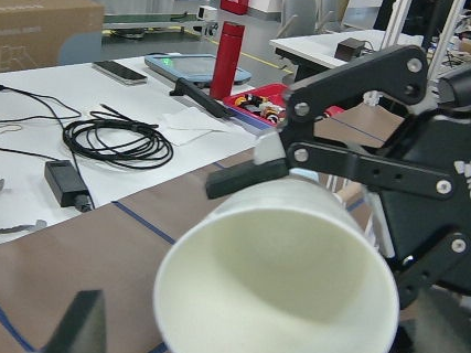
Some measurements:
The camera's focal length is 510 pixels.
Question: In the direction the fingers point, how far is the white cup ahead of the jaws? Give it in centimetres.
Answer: Approx. 5.1 cm.

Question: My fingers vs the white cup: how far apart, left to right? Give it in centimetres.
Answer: Right by 0.8 cm.

